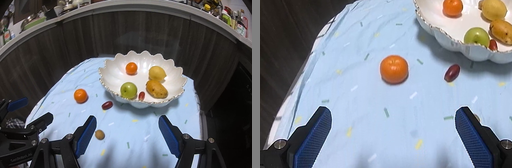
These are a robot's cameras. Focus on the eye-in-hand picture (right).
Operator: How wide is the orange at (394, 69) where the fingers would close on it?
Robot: 4.4 centimeters wide.
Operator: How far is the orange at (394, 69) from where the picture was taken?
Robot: That's 26.4 centimeters.
